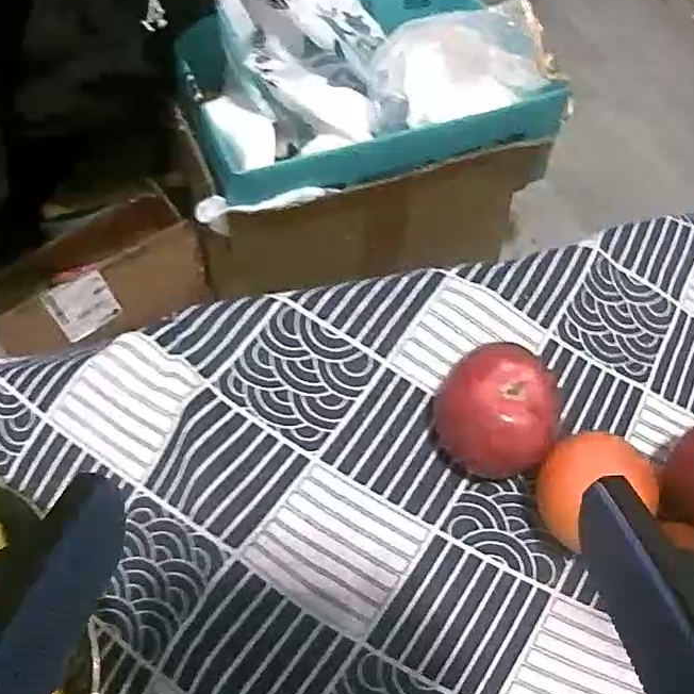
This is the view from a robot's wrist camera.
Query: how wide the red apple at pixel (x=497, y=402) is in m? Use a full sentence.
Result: Width-wise, the red apple at pixel (x=497, y=402) comes in at 0.064 m.
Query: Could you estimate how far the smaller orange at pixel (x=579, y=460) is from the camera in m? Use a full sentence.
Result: The camera is separated from the smaller orange at pixel (x=579, y=460) by 0.300 m.
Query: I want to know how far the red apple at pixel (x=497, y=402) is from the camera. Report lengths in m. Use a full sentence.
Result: From where the picture was taken, the red apple at pixel (x=497, y=402) is about 0.312 m away.
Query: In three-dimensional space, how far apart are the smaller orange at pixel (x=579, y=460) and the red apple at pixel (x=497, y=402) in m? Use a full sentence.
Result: Measured point to point, the smaller orange at pixel (x=579, y=460) and the red apple at pixel (x=497, y=402) are 0.051 m apart.
